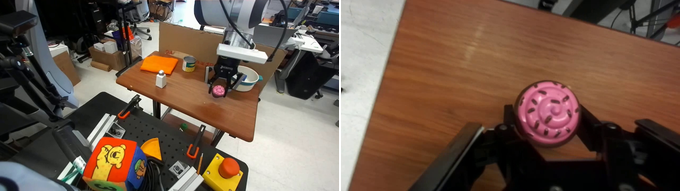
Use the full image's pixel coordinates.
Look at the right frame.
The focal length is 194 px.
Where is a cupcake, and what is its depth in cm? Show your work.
Pixel: (548, 111)
Endpoints: (514, 116), (580, 111)
Apparent span = sqrt((580 - 514)**2 + (116 - 111)**2) = 66 px
Physical span ~ 4.6 cm
Distance from the camera = focal length * physical span / apparent span = 194 * 4.6 / 66 = 13.5 cm
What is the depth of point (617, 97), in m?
0.212
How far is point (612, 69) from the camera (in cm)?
21.3
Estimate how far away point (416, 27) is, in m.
0.206
